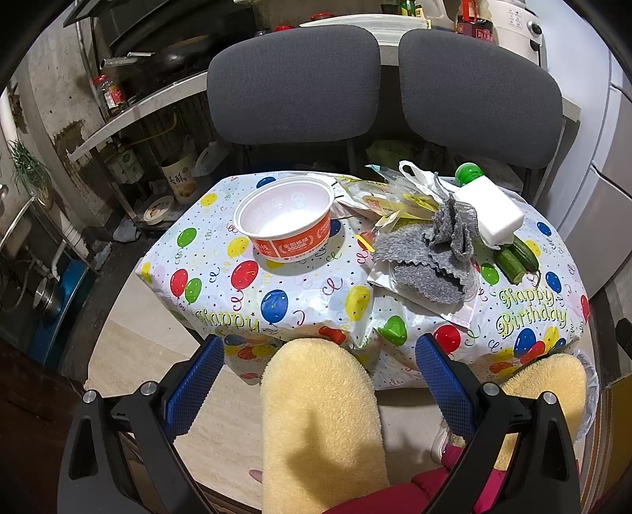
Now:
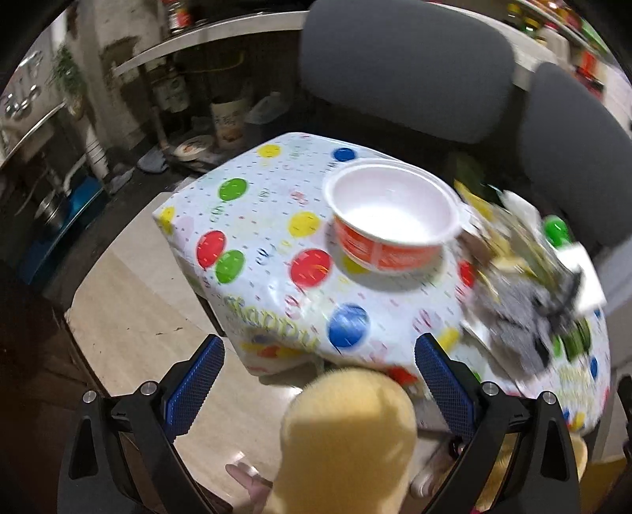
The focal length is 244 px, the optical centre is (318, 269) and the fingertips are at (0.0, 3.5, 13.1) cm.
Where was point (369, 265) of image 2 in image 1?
[278, 258]
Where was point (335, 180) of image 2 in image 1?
[242, 210]
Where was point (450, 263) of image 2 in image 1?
[351, 238]
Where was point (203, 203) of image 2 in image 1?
[168, 252]
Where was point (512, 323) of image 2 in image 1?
[406, 264]
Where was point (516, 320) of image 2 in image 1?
[408, 260]
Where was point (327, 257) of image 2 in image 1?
[255, 264]
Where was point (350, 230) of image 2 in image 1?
[256, 240]
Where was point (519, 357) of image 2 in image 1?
[419, 290]
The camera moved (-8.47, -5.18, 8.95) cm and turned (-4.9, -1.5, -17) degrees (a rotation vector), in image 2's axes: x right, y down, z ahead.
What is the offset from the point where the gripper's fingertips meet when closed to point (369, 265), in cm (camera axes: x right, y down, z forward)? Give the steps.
Same point in image 1: (278, 258)
Lens distortion: small
Without the rotation = (278, 258) rotated by (4.9, 1.5, 17) degrees = (292, 227)
Shift in x = 292 - 369 = -77 px
Pixels from centre = 292 - 318 = -26 px
Depth = (focal length · move right - pixels from centre · move ahead) / shift = (244 · (-8.47) - (-26) · 8.95) / (-77) = (-2066.68 - (-232.7)) / (-77) = -1833.98 / (-77) = 23.8 cm
Right of the camera = (x - centre x) · depth / focal length = (369 - 318) · 23.8 / 244 = 5.0 cm
Down from the camera = (y - centre y) · depth / focal length = (265 - 269) · 23.8 / 244 = -0.4 cm
Offset = (right, down, depth) - fingertips = (5.0, -0.4, 23.8) - (0.0, 3.5, 13.1) = (5.0, -3.9, 10.7) cm
Between the fingers? no
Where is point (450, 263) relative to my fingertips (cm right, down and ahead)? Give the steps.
Same point in image 1: (351, 238)
Lens distortion: too large to triangulate
Depth ≈ 26.2 cm
Right of the camera ≈ 15.8 cm
Down from the camera ≈ -0.7 cm
Offset = (right, down, depth) - fingertips = (15.8, -0.7, 26.2) - (0.0, 3.5, 13.1) = (15.8, -4.2, 13.1) cm
Between the fingers? no
